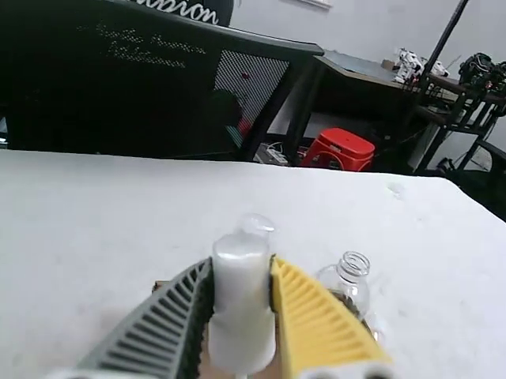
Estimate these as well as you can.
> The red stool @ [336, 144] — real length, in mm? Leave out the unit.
293
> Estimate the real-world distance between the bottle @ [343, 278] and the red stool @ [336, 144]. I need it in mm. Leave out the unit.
1478
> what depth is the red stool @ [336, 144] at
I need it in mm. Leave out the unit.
1651
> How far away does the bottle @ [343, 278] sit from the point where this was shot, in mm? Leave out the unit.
235
